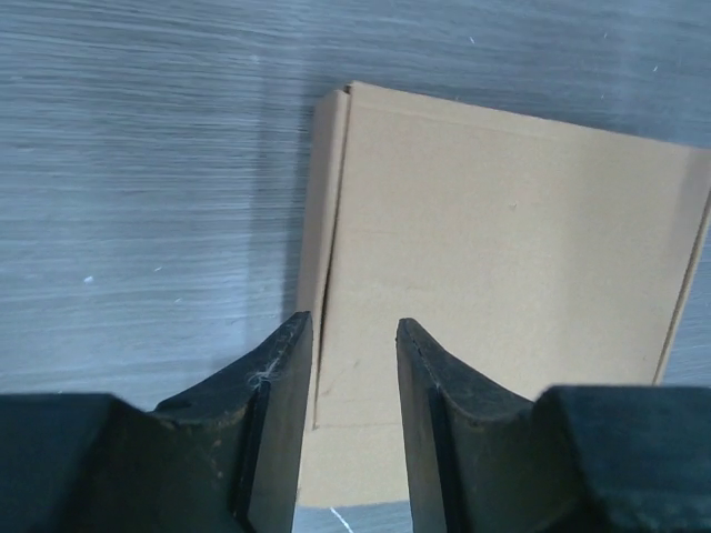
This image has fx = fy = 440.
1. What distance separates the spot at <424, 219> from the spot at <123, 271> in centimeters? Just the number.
17.4
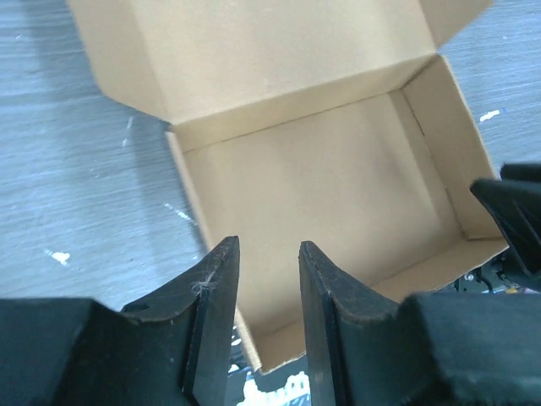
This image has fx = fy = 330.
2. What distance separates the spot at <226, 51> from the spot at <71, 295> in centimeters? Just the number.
24.5
